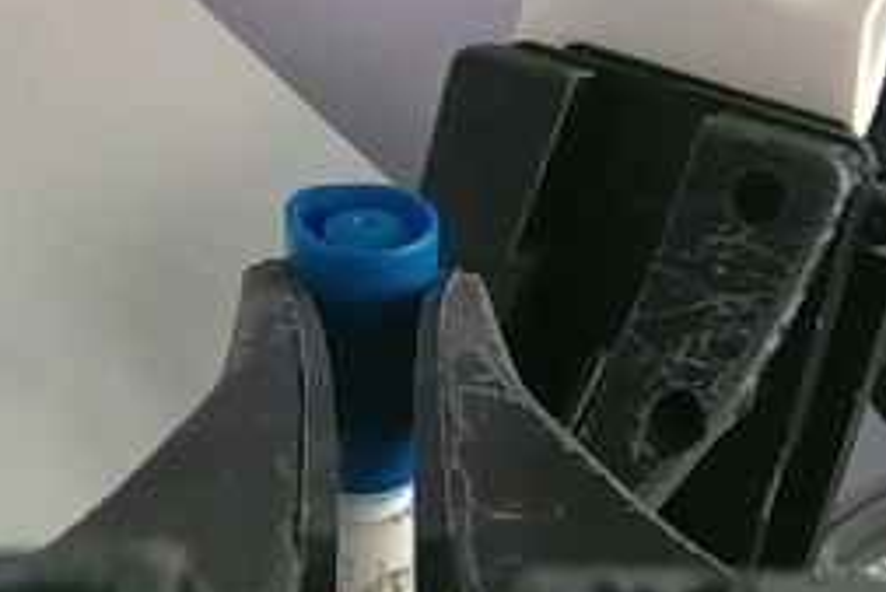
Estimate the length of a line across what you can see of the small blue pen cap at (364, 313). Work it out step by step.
Real size ≈ 3.2 cm
Edges: (364, 183), (364, 492)
Size in pixels = 492 - 183 = 309 px
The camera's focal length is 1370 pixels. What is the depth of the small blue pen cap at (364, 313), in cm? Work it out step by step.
Distance from the camera = focal length × real size / size in pixels = 1370 × 3.2 / 309 = 14.2 cm
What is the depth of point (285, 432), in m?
0.099
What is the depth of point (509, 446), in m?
0.095
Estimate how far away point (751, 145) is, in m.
0.190
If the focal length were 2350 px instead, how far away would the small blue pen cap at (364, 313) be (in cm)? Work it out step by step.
Distance from the camera = focal length × real size / size in pixels = 2350 × 3.2 / 309 = 24.3 cm
